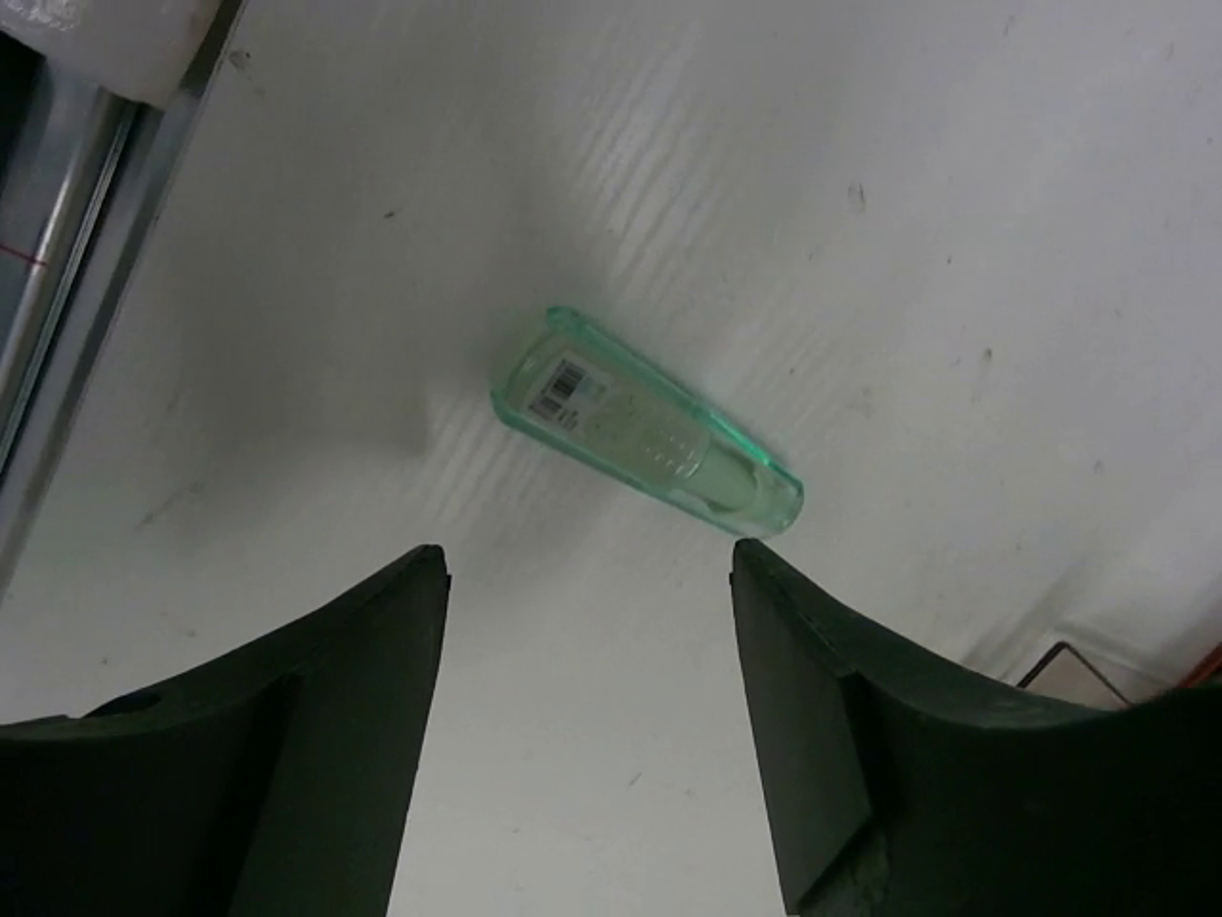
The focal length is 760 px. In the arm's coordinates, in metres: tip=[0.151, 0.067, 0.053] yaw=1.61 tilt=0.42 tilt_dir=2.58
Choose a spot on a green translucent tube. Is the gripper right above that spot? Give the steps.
Green translucent tube: pixel (646, 425)
Going straight down, the gripper lands at: (554, 468)
Offset right in the picture: about 0.020 m
Offset up in the picture: about 0.013 m
Picture right, in the arm's axes = (cos(yaw), sin(yaw)) = (cos(1.61), sin(1.61)) = (-0.039, 0.999)
Picture up, in the arm's axes = (-sin(yaw), cos(yaw)) = (-0.999, -0.039)
Move = offset right * picture right + offset up * picture up = 0.020 * (-0.039, 0.999) + 0.013 * (-0.999, -0.039) = (-0.014, 0.019) m
New position = tip + move = (0.151, 0.067) + (-0.014, 0.019) = (0.137, 0.086) m
Length of the move = sqrt((-0.014)^2 + 0.019^2) = 0.024 m
Lined up (within 0.02 m)? 0.024 >= 0.02, so no
